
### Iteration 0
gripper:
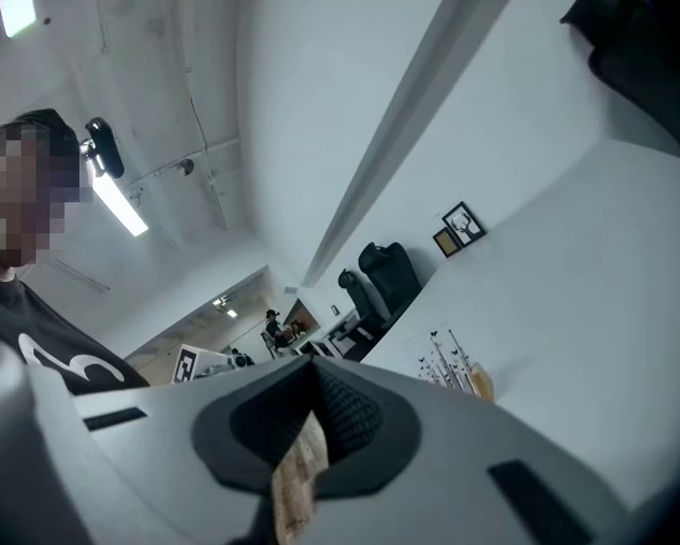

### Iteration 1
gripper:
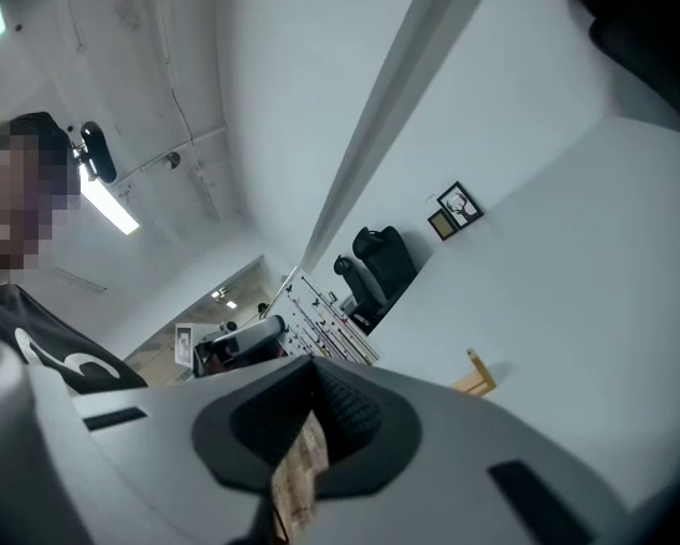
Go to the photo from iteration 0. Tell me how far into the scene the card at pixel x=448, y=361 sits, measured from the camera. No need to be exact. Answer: around 23cm
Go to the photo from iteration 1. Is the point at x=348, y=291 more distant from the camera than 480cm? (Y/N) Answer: N
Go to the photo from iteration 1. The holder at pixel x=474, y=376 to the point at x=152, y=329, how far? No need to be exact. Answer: around 330cm
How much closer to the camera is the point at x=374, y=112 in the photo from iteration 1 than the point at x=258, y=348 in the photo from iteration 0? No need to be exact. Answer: 345cm
